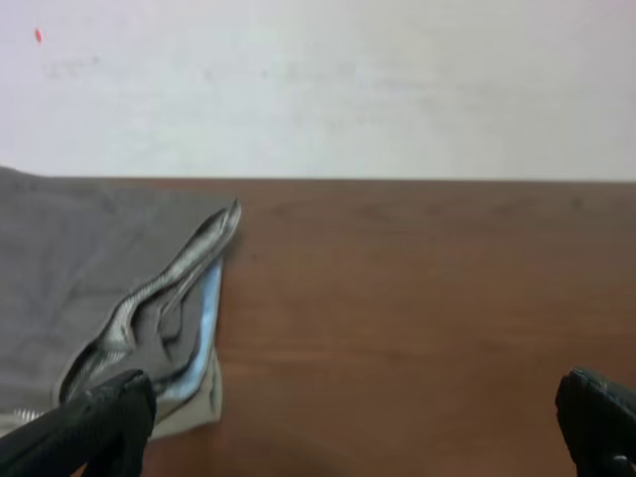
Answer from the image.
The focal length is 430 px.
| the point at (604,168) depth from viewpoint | 69.6 cm |
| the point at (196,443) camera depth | 27.3 cm |
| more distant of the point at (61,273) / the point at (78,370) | the point at (61,273) |
